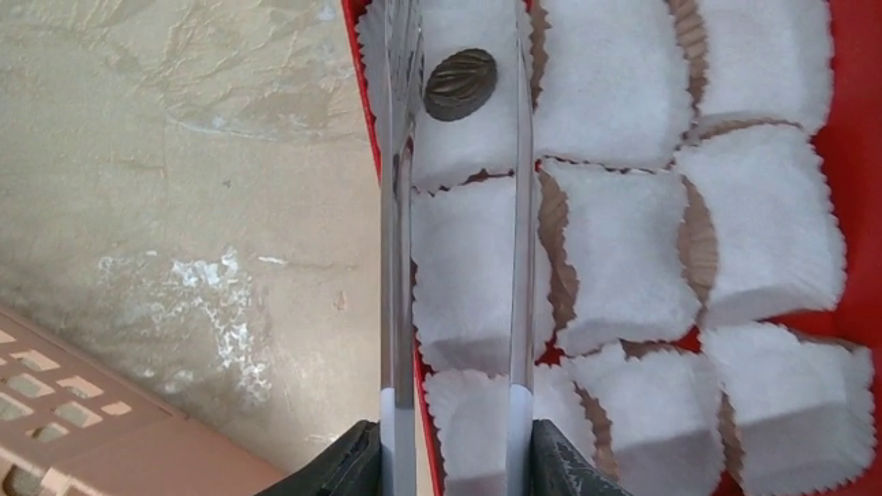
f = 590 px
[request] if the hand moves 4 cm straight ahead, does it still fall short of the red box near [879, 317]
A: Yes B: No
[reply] A: Yes
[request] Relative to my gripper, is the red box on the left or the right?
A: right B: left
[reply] A: right
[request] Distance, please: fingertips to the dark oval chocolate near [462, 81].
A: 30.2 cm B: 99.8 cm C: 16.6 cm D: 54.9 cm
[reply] C: 16.6 cm
